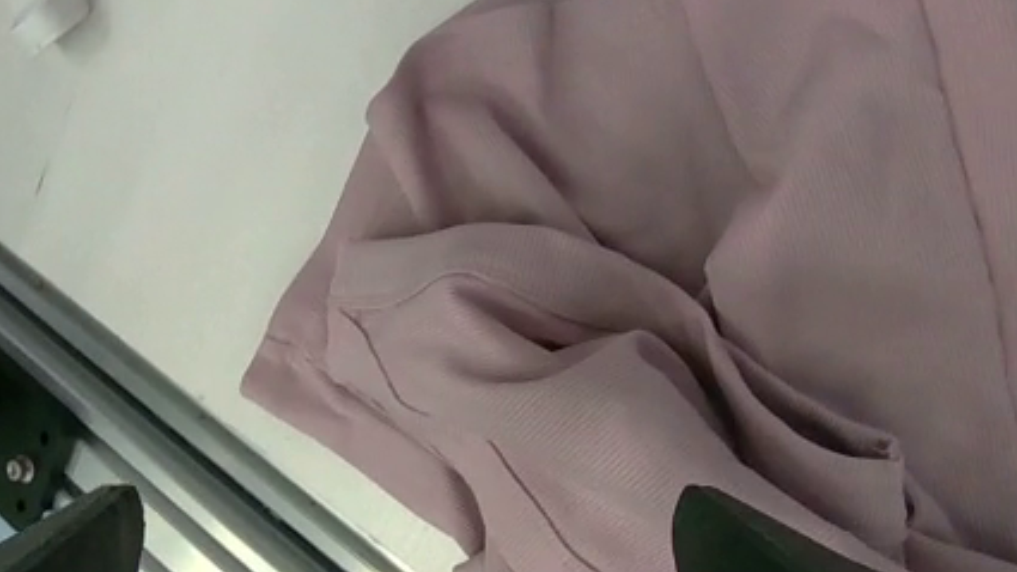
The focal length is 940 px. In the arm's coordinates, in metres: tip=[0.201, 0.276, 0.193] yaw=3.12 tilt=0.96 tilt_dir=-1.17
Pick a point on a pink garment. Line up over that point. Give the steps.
Pink garment: at (697, 216)
Spot straight below the gripper: (632, 449)
Gap right in the picture ≈ 0.002 m
Gap up in the picture ≈ 0.069 m
Picture right, in the arm's axes = (cos(yaw), sin(yaw)) = (cos(3.12), sin(3.12)) = (-1.000, 0.022)
Picture up, in the arm's axes = (-sin(yaw), cos(yaw)) = (-0.022, -1.000)
Move = gap right × picture right + gap up × picture up = 0.002 × (-1.000, 0.022) + 0.069 × (-0.022, -1.000) = (-0.004, -0.069) m
Goal = tip + move = (0.201, 0.276) + (-0.004, -0.069) = (0.197, 0.207) m
Length of the move = √((-0.004)² + (-0.069)²) = 0.069 m
Lined up already (within 0.02 m)? 0.069 ≥ 0.02, so no
